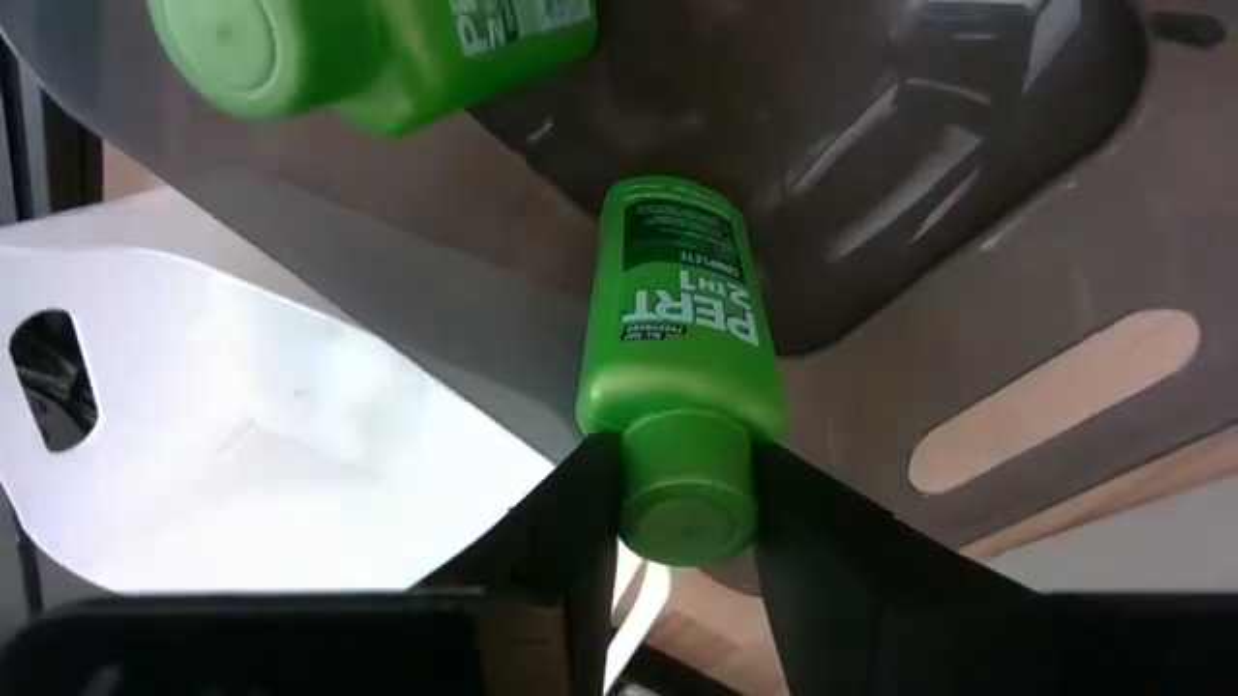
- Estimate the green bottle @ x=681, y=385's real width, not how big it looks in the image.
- Around 3.5 centimeters, I'd say.
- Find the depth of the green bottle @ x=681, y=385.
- Close to 10.2 centimeters.
